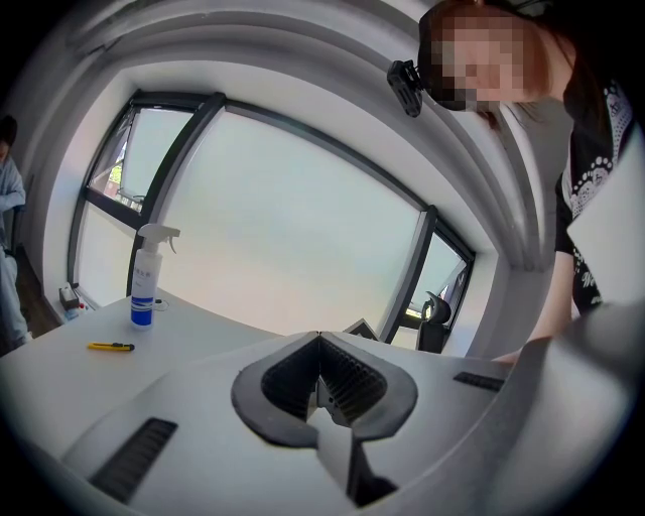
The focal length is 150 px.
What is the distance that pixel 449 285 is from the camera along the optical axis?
133.4cm

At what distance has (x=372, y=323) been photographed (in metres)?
1.009

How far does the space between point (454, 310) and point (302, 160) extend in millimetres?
1873

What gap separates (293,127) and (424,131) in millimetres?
743

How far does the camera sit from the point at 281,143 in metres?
0.751

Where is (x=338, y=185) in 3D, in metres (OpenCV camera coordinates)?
(0.104, -0.435, 0.859)

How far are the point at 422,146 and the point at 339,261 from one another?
0.797m

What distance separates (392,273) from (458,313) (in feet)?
3.241

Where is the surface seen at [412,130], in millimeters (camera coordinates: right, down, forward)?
(476, -663, 576)

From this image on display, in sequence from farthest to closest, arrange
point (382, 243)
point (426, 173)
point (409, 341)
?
point (409, 341)
point (382, 243)
point (426, 173)

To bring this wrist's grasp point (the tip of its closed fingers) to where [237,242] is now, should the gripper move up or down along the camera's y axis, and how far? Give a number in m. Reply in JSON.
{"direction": "up", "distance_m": 0.136}

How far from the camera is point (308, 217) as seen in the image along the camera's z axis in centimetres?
83.2

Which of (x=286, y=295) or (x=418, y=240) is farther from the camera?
(x=418, y=240)

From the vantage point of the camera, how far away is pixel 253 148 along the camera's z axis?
714mm

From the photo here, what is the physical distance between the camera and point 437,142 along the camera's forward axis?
630mm

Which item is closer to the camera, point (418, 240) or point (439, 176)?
point (439, 176)

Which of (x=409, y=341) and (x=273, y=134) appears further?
(x=409, y=341)

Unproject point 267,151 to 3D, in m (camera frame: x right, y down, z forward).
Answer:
(-0.304, -0.609, 0.737)

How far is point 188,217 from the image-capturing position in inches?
25.84

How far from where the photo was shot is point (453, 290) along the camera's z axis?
1.288 m

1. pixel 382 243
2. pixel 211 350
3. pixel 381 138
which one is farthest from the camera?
pixel 382 243

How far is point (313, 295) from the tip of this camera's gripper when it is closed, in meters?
0.790

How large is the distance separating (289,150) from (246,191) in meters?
0.350

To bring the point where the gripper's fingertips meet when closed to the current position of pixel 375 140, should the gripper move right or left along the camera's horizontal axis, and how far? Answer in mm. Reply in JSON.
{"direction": "right", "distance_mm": 279}

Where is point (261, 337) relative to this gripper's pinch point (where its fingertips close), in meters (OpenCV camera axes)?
(-0.201, 0.204, 0.332)

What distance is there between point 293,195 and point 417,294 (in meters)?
1.226

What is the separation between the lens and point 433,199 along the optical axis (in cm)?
87.8
